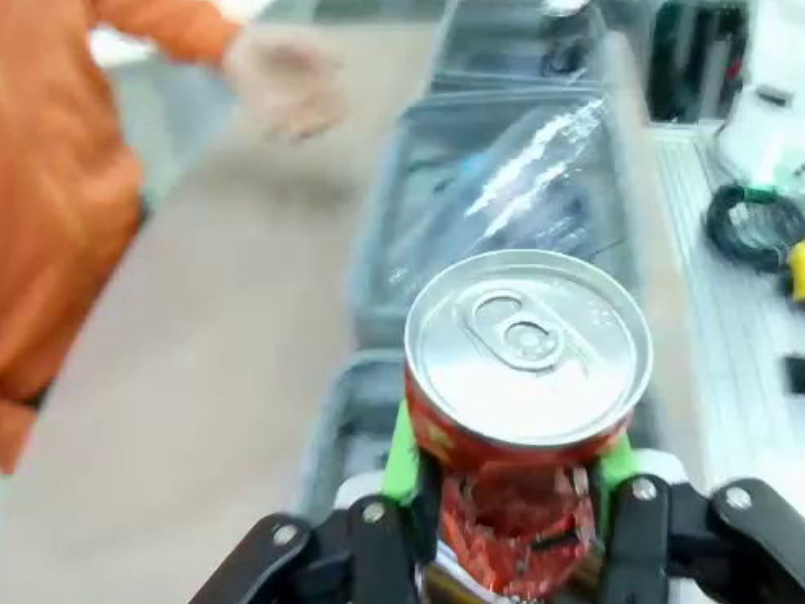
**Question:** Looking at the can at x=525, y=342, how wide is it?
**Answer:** 4.7 centimeters.

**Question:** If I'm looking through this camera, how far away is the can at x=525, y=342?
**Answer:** 11.2 centimeters.

